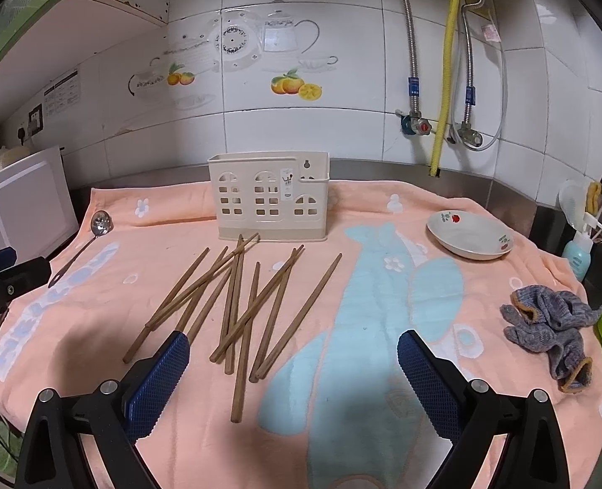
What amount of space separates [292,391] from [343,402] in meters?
0.046

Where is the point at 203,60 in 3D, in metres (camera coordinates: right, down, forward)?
(-0.193, -0.384, 0.403)

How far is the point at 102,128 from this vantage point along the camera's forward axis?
44.7 centimetres

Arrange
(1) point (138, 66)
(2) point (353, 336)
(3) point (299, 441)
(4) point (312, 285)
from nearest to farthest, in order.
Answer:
(3) point (299, 441) < (2) point (353, 336) < (4) point (312, 285) < (1) point (138, 66)

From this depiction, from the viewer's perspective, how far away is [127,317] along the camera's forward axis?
0.262m

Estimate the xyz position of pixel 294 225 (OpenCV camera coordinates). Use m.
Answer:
(-0.010, -0.032, 0.422)

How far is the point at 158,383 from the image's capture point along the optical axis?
7.0cm

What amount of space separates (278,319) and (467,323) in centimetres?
23.1

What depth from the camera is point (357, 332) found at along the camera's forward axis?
0.259m

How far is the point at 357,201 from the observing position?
522 mm

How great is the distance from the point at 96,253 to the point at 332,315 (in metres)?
0.475

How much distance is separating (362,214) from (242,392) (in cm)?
42.6

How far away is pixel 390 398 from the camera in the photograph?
0.186 meters

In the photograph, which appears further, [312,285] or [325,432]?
[312,285]

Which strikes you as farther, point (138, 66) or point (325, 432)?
point (138, 66)

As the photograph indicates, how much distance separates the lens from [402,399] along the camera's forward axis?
18.4 cm

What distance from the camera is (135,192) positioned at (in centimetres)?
50.2

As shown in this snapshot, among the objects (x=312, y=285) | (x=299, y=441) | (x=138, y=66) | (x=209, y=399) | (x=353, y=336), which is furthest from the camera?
(x=138, y=66)

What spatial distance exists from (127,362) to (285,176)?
32.7 centimetres

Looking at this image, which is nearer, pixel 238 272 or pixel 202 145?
pixel 238 272

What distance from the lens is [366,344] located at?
0.243 m

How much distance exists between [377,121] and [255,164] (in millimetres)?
284

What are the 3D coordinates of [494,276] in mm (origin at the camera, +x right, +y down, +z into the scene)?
(312, 46, 327)
